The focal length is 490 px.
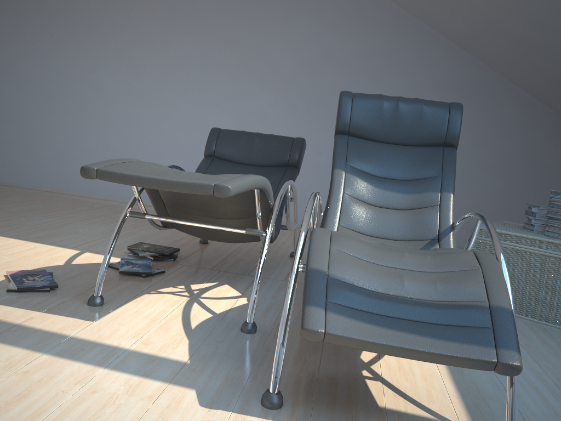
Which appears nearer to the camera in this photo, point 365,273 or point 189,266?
point 365,273

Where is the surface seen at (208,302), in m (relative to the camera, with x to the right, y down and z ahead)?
(-0.38, 0.49, 2.57)

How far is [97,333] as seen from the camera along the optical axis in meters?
2.02

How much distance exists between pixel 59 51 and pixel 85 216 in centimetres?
231

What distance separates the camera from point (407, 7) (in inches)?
194

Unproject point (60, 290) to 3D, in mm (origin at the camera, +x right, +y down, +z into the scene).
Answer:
(-1126, 408, 2487)

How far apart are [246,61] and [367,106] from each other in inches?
111

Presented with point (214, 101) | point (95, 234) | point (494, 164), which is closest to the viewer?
point (95, 234)

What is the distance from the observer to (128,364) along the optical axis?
1788mm

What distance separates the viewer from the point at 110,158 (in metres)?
5.72

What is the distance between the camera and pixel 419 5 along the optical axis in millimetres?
4679

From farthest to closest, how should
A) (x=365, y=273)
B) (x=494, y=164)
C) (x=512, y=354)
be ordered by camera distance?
1. (x=494, y=164)
2. (x=365, y=273)
3. (x=512, y=354)

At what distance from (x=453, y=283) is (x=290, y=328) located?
949 mm

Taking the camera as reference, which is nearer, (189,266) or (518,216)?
(189,266)

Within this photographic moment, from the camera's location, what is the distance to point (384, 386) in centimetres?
186

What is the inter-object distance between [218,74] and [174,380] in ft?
14.1

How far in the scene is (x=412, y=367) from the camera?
2.07 metres

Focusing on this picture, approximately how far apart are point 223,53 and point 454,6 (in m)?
2.46

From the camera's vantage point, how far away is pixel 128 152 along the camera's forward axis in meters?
5.68

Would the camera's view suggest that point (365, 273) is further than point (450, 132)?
No

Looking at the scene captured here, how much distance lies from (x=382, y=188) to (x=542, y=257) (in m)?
1.11

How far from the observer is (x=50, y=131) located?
5.80 meters

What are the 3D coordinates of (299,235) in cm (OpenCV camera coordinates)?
(7, 10, 192)
